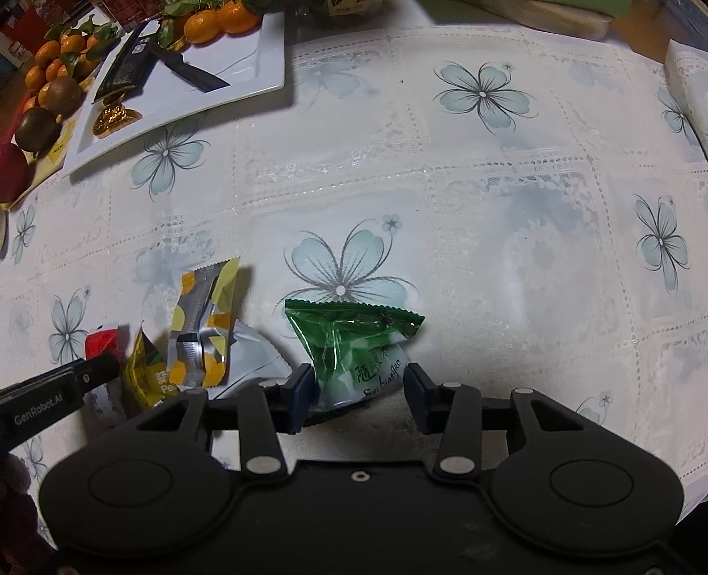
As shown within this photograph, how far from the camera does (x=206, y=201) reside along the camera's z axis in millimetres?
207

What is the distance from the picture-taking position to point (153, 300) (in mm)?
198

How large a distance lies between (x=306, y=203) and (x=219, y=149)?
0.287ft

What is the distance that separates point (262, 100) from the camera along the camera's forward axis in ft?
0.713

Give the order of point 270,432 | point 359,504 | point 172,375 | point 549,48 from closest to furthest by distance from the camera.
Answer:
point 359,504
point 270,432
point 172,375
point 549,48

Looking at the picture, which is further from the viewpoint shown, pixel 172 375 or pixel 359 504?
pixel 172 375

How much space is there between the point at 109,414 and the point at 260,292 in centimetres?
14.6

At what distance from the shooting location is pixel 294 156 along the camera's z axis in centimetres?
20.7

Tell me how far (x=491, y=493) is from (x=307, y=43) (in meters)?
0.314

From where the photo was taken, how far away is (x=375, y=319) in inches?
5.72

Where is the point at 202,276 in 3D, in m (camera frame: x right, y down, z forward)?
(-0.098, -0.009, 0.186)

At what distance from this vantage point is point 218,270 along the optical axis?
0.596ft

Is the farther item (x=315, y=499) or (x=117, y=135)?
(x=117, y=135)

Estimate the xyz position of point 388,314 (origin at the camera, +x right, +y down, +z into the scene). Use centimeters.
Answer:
(1.1, 1.0, 14.6)

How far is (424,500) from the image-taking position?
0.158 ft

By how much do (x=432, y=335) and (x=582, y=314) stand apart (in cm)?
10.1

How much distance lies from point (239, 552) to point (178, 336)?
16.1cm

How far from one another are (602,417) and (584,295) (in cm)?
8.3

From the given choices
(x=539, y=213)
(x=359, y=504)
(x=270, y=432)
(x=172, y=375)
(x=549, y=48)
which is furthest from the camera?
(x=549, y=48)

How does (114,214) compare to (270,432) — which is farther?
(114,214)

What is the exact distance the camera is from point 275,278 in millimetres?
194

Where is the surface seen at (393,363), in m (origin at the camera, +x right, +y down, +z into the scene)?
(0.013, 0.032, 0.145)

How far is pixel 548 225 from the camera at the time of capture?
0.611 feet
